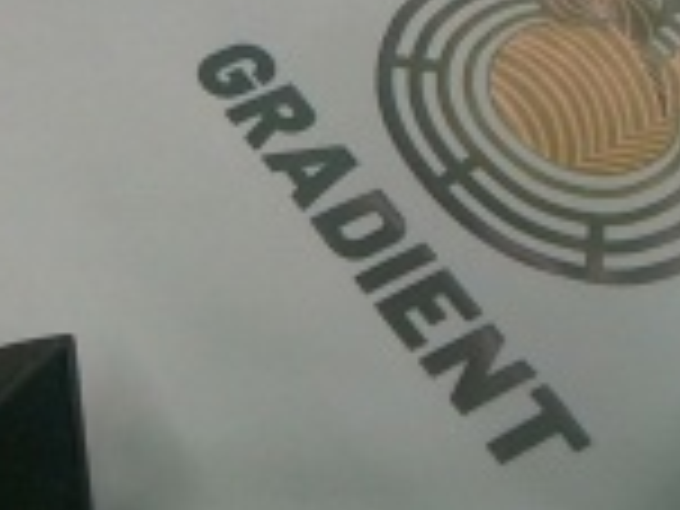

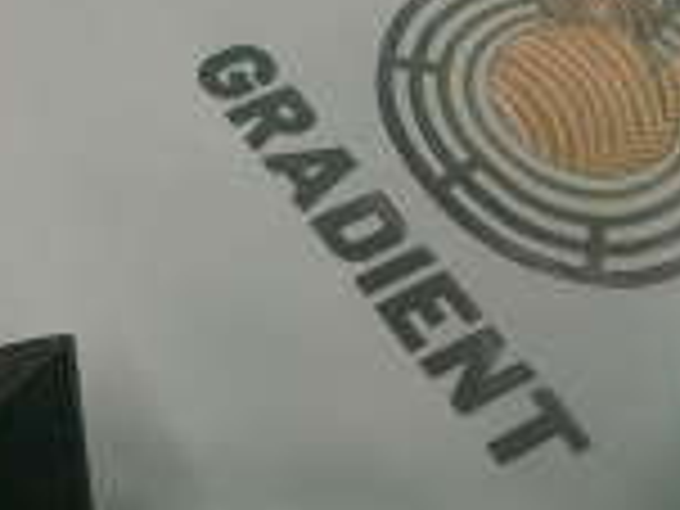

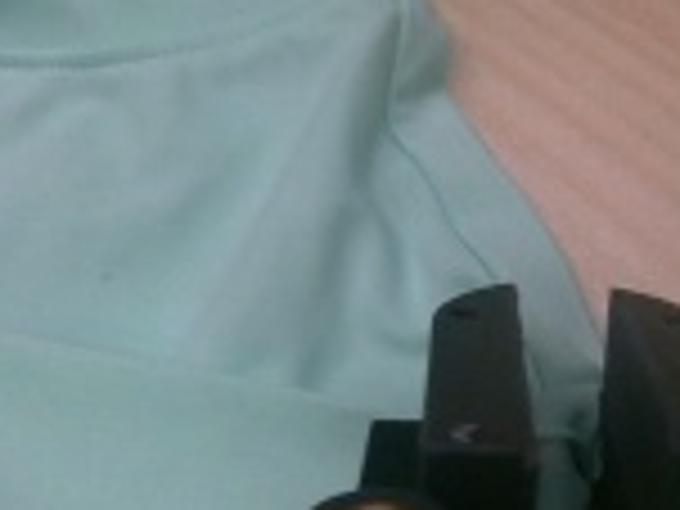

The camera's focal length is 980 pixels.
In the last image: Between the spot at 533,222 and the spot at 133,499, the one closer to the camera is the spot at 133,499.
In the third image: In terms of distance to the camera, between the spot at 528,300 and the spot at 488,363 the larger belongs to the spot at 528,300.
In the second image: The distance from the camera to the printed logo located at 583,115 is 11.6 cm.
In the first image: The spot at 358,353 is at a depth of 10.3 cm.
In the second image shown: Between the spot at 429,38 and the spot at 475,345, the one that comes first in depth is the spot at 475,345.
